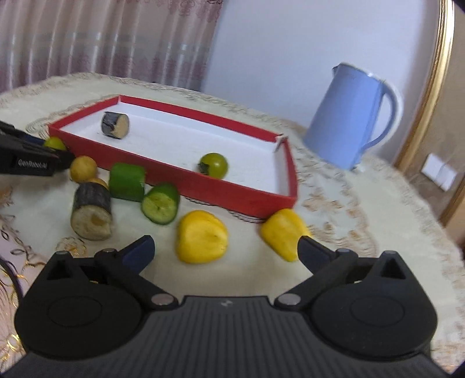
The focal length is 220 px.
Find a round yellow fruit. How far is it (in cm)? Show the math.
Pixel: (202, 235)
Opposite edges: (201, 263), (203, 210)
Span in the image = sqrt((203 - 201)^2 + (263 - 210)^2) = 53 px
Physical span ≈ 4.1 cm
Depth = focal length * physical span / span in the image = 220 * 4.1 / 53 = 17.0 cm
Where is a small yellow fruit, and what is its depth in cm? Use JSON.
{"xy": [83, 169], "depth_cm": 17.7}
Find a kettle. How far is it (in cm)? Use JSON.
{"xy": [338, 134], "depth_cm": 41.4}
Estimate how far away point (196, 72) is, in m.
1.281
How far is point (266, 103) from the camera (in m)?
1.153
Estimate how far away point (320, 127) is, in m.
0.441
